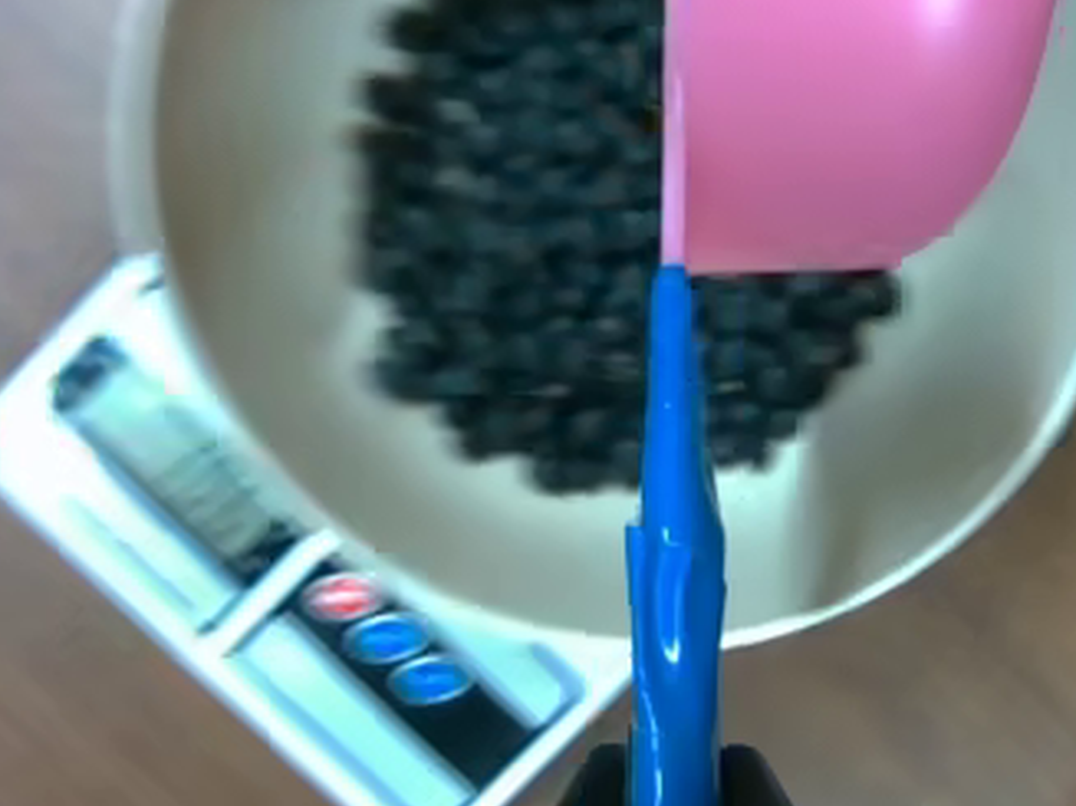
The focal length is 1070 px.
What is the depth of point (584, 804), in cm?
7.9
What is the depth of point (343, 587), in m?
0.252
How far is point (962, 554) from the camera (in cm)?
29.0
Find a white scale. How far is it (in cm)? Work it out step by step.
Pixel: (416, 708)
Opposite edges: (38, 348), (531, 774)
Size in the image = √((531 - 38)² + (774 - 348)²) = 652 px
Physical size ≈ 15.3 cm
Distance from the camera = focal length × physical size / size in the image = 1070 × 15.3 / 652 = 25.1 cm
